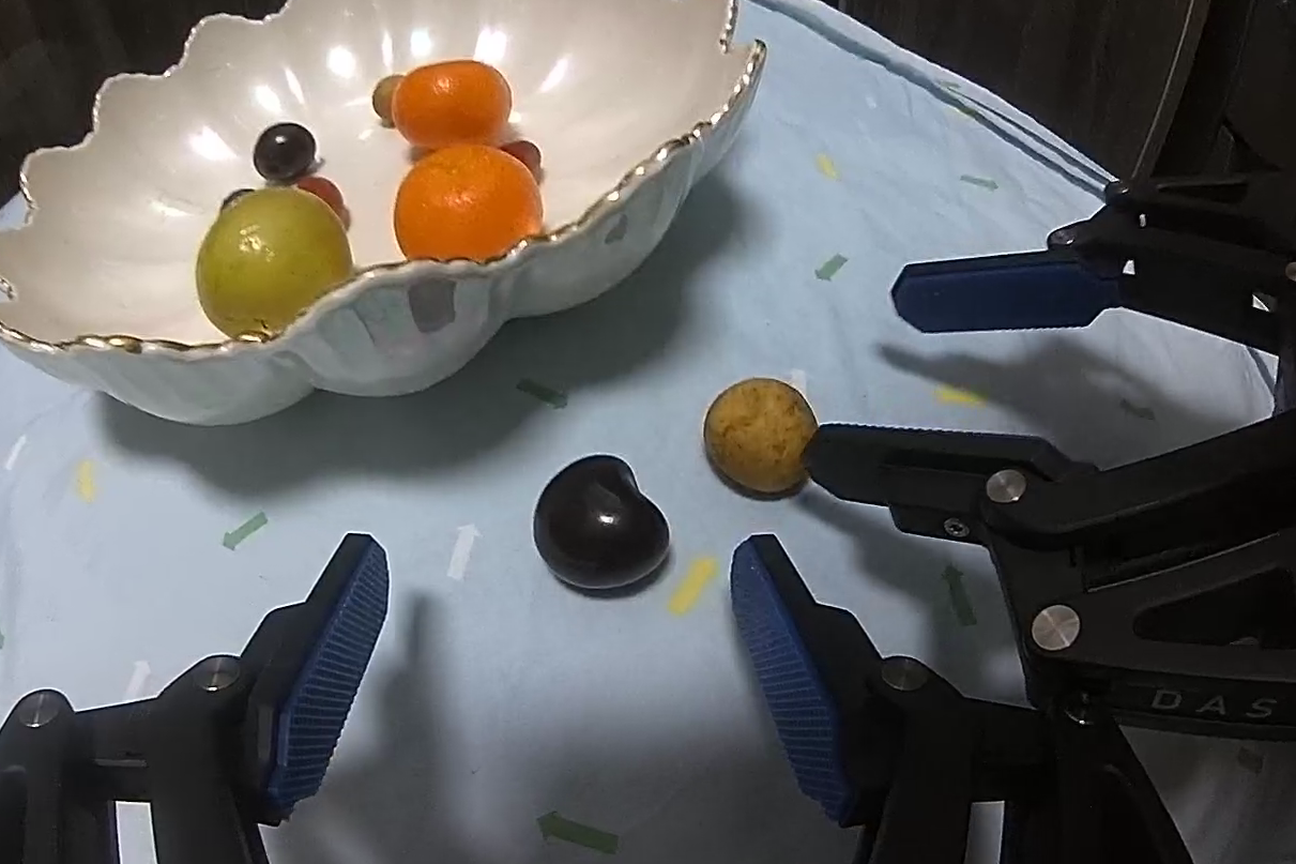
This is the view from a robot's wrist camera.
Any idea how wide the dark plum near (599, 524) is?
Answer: ~0.025 m.
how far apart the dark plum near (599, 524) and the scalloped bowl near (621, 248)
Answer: ~0.060 m.
